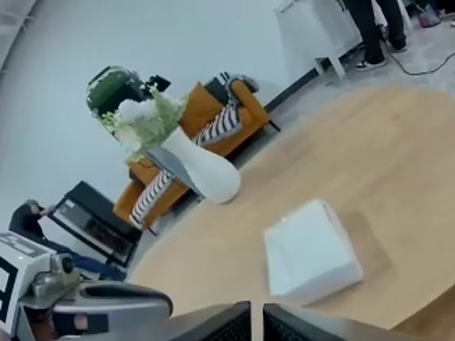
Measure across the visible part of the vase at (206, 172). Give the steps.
True span ≈ 19.9 cm
Edge pixels: (163, 142), (236, 194)
Span in pixels = sqrt((236 - 163)^2 + (194 - 142)^2) = 90 px
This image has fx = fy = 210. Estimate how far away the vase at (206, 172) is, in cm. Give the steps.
Distance = focal length * true span / span in pixels = 210 * 19.9 / 90 = 46.4 cm
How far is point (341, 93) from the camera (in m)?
1.442
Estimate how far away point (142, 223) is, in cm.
189.3
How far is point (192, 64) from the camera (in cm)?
177.1
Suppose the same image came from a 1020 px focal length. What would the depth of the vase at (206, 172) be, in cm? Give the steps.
Distance = focal length * true span / span in pixels = 1020 * 19.9 / 90 = 225.5 cm
